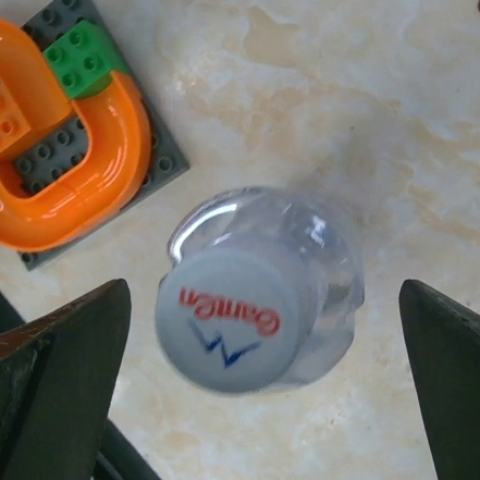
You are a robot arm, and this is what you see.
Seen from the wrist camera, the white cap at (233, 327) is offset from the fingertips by 5 mm to the left.
